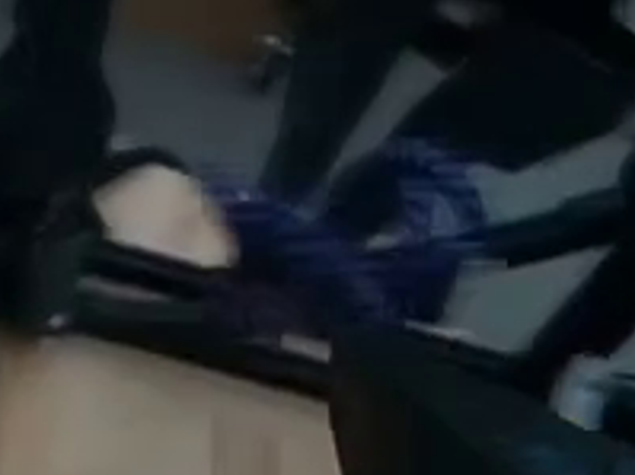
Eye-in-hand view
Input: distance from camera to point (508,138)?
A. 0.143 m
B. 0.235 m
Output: B
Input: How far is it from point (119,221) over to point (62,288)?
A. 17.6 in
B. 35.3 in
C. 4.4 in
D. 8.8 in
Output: C
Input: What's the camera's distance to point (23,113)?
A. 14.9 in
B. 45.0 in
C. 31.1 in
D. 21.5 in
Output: D
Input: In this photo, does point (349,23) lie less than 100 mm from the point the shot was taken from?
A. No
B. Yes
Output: A
